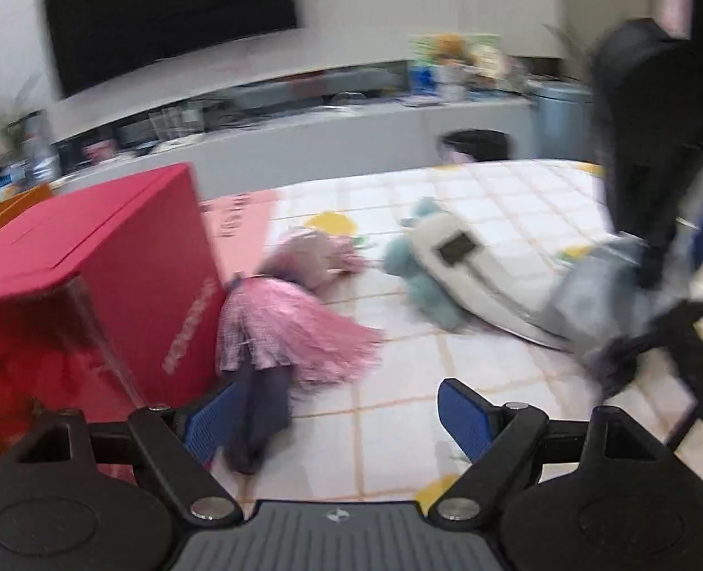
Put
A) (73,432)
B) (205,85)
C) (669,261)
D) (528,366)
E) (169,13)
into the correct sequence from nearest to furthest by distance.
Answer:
(73,432) → (669,261) → (528,366) → (169,13) → (205,85)

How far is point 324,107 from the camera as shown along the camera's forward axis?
1.735 m

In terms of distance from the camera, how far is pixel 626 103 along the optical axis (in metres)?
0.088

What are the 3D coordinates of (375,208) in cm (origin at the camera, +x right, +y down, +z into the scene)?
(2.3, -7.4, 39.8)

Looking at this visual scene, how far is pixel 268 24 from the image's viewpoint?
1.443 meters

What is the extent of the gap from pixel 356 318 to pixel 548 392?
0.401ft

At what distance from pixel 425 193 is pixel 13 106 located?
7.692ft

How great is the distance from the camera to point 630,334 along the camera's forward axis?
15.4 cm

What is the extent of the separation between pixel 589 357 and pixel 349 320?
0.415 feet

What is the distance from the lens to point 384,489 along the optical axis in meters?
0.157

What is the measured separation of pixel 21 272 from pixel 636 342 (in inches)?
9.41

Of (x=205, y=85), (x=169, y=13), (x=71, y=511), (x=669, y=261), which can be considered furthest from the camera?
(x=205, y=85)

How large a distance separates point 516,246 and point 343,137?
138.2cm

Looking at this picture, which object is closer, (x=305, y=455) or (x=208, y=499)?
(x=208, y=499)

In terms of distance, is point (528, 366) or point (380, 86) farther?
point (380, 86)

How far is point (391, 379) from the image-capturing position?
211mm

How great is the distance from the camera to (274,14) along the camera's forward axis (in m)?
1.419

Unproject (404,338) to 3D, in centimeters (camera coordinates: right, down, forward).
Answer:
(3.0, 3.0, 23.6)

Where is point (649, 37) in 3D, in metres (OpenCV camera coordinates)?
(0.078, -0.064, 0.073)

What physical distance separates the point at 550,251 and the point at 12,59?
8.154 ft

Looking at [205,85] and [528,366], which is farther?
[205,85]

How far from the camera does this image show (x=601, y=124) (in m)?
0.103

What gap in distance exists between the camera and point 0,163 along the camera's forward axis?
5.485ft
